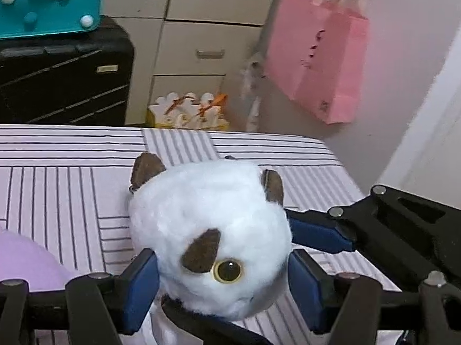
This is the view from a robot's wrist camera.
gripper opening for the white panda plush at x=214, y=224: 6.6 cm
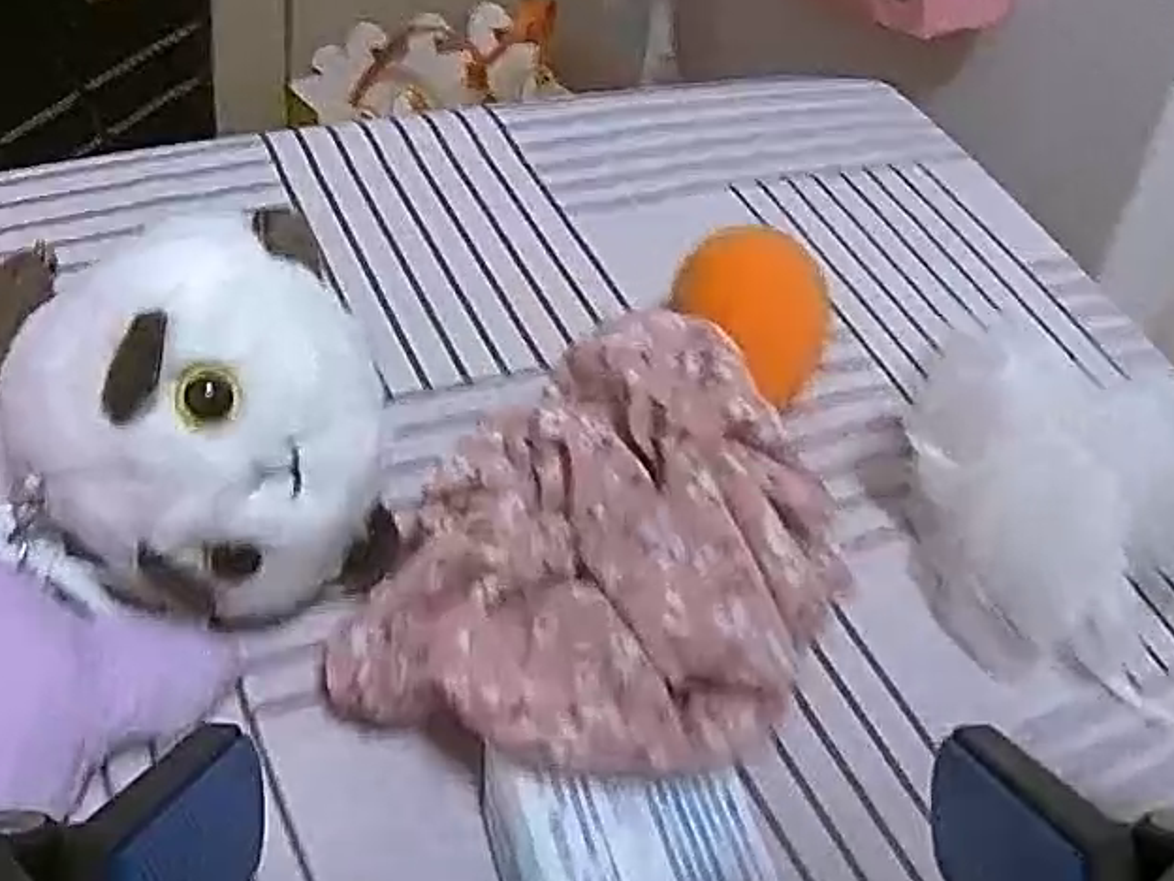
gripper opening for the plush cat at x=194, y=411: 6.8 cm
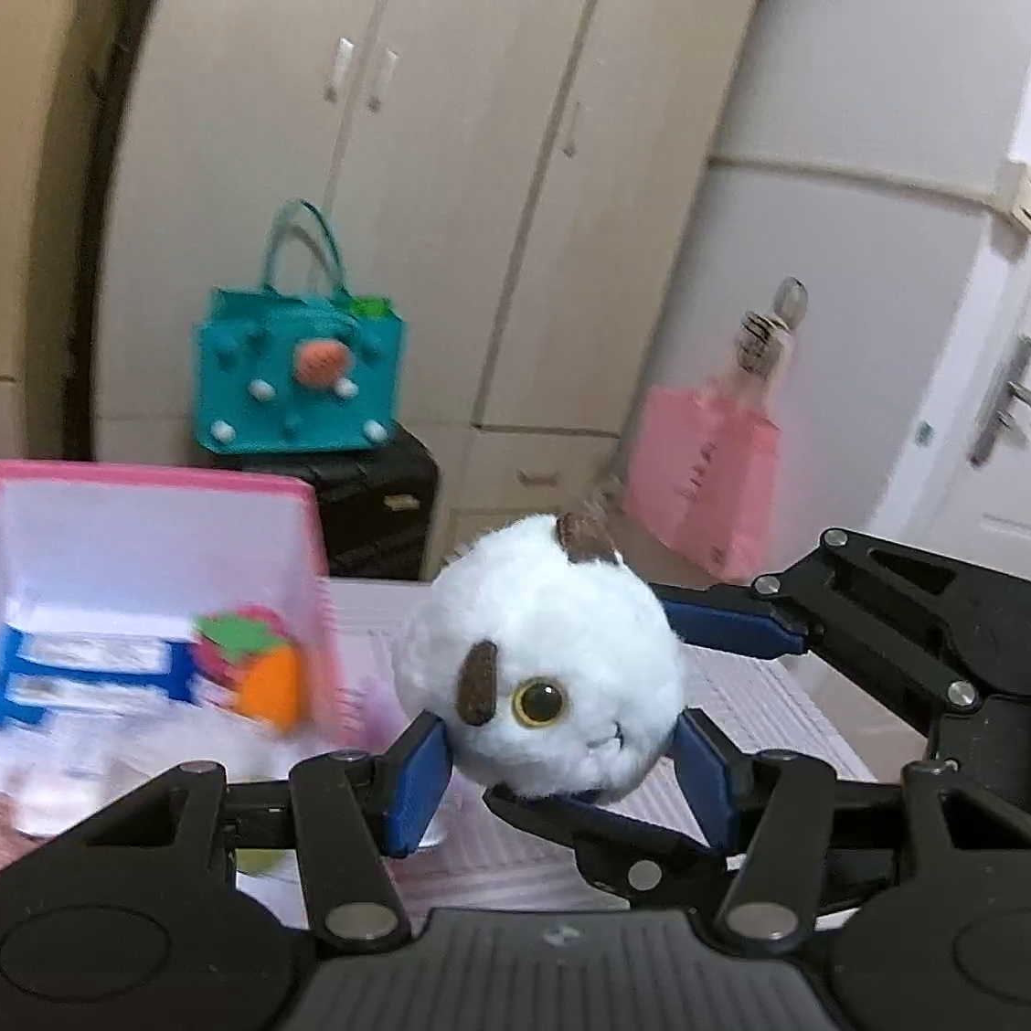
gripper opening for the white plush toy at x=547, y=657: 5.8 cm
